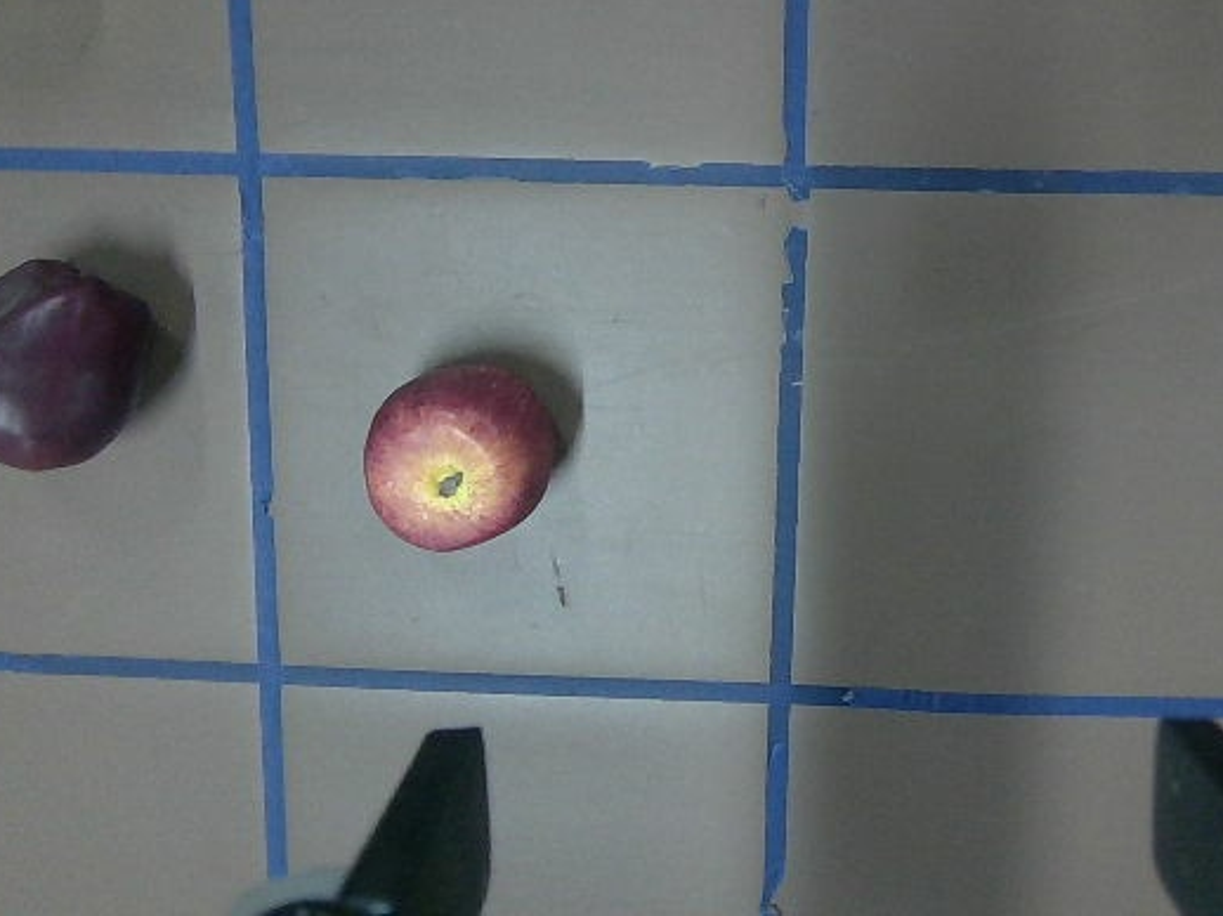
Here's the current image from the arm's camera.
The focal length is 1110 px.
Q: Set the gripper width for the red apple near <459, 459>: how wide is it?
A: 3.1 inches
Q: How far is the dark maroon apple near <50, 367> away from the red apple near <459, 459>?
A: 6.5 inches
